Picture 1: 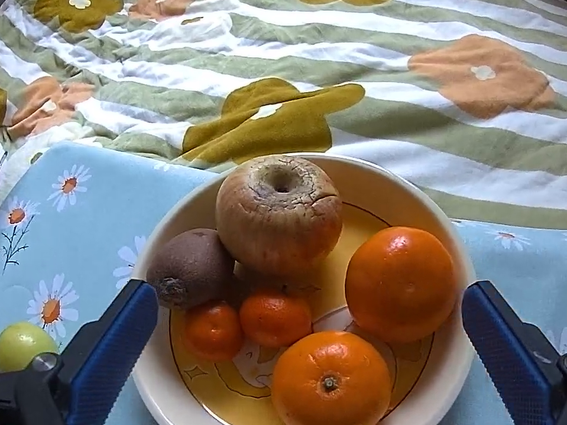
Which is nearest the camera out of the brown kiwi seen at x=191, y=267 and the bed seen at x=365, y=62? The brown kiwi.
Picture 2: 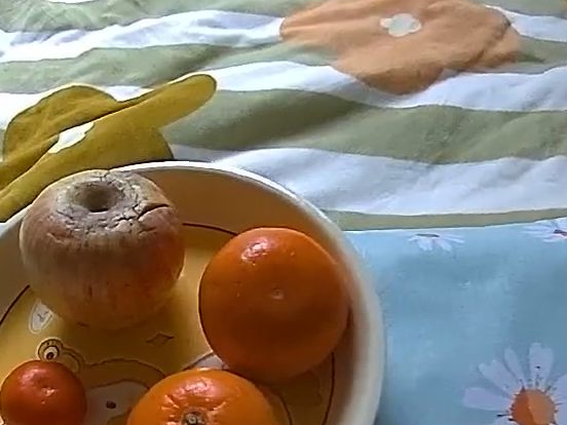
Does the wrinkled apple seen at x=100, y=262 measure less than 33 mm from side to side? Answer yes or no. No.
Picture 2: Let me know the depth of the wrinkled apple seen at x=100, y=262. Approximately 246 mm.
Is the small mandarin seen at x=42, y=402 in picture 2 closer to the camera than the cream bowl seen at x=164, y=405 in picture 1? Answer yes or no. No.
